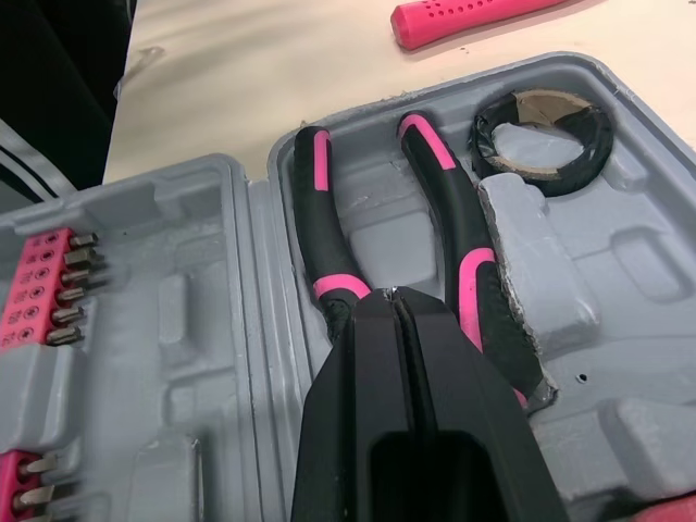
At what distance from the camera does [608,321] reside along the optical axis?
0.388ft

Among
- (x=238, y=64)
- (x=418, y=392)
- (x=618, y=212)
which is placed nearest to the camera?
(x=418, y=392)

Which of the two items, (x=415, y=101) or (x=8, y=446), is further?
(x=415, y=101)

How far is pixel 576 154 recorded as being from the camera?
0.148 meters

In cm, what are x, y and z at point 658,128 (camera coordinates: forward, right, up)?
(13.2, 9.5, 4.2)

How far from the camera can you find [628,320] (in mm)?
117

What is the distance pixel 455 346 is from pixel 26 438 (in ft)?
0.382

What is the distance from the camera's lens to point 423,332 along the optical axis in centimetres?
7.3

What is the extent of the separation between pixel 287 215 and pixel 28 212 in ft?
0.315

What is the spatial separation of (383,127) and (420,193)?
28 mm

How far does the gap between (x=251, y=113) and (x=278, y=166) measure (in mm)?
90

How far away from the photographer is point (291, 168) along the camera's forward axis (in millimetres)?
153

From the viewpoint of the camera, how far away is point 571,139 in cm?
15.2

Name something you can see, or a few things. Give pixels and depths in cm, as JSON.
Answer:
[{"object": "tape roll", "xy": [543, 181], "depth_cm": 13.6}]

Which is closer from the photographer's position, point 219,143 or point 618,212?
point 618,212

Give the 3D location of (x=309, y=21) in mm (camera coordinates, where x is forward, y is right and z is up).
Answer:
(267, -27, 152)

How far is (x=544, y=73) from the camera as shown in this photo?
154 millimetres

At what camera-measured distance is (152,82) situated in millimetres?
259
